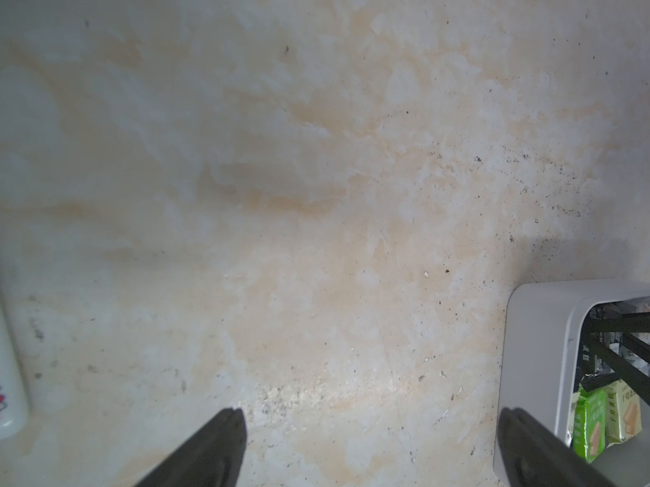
is the packets at <591, 417> down or up from the box at <531, 340> in the frame
A: down
B: up
A: down
Determine whether the box at <531, 340> must be displaced right or left in the image frame to align with the gripper.
A: left
B: right
A: left
keeping the gripper still, which horizontal direction in the frame should the packets at <591, 417> go to line up with it?
A: right
B: left
B: left
